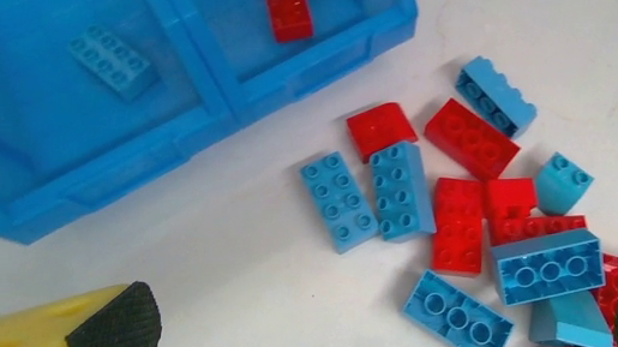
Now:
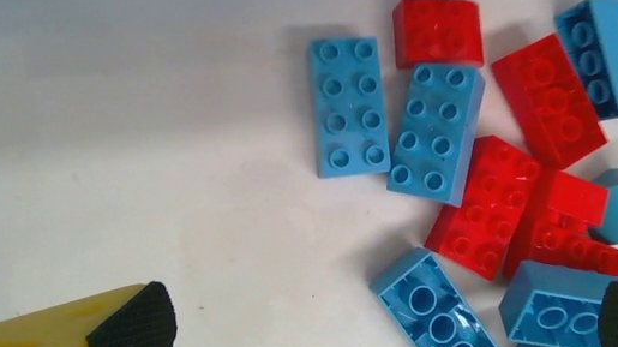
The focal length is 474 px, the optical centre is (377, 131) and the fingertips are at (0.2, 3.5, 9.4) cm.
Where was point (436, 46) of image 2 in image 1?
[377, 139]
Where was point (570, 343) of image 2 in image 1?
[551, 291]
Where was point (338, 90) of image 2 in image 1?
[326, 191]
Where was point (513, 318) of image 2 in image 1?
[502, 290]
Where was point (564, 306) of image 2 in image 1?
[529, 264]
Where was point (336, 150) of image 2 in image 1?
[338, 228]
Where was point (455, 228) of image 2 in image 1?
[438, 247]
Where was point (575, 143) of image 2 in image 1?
[497, 159]
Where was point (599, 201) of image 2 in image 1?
[529, 187]
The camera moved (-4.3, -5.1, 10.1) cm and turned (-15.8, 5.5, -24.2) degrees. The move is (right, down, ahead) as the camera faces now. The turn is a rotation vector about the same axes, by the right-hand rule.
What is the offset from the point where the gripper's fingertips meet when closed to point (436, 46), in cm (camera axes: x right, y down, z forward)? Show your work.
Match in image 1: (377, 139)
Lens distortion: small
Without the rotation = (377, 139) rotated by (15.8, -5.5, 24.2) degrees = (356, -1)
Parallax in x = 356 - 436 = -80 px
Pixels from centre = 356 - 377 = -21 px
Depth = (focal length * move right - pixels from centre * move ahead) / parallax = (474 * (-4.3) - (-21) * 10.1) / (-80) = (-2038.2 - (-212.1)) / (-80) = -1826.1 / (-80) = 22.8 cm
Right of the camera = (x - centre x) * depth / focal length = (436 - 377) * 22.8 / 474 = 2.8 cm
Down from the camera = (y - centre y) * depth / focal length = (46 - 131) * 22.8 / 474 = -4.1 cm
From the fingertips = (right, down, depth) - fingertips = (2.8, -4.1, 22.8) - (0.2, 3.5, 9.4) = (2.6, -7.6, 13.4) cm
Would closing now pinch that exact spot? no
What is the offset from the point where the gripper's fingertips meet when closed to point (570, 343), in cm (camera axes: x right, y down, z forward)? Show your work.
Match in image 1: (551, 291)
Lens distortion: small
Without the rotation = (551, 291) rotated by (15.8, -5.5, 24.2) degrees = (445, 198)
Parallax in y = 198 - 343 = -145 px
Pixels from centre = 198 - 131 = 67 px
Depth = (focal length * move down - pixels from centre * move ahead) / parallax = (474 * (-5.1) - 67 * 10.1) / (-145) = (-2417.4 - 676.7) / (-145) = -3094.1 / (-145) = 21.3 cm
Right of the camera ≈ 8.8 cm
Down from the camera ≈ 9.7 cm
From the fingertips = (right, down, depth) - fingertips = (8.8, 9.7, 21.3) - (0.2, 3.5, 9.4) = (8.6, 6.2, 11.9) cm
Would closing now pinch that exact spot? no
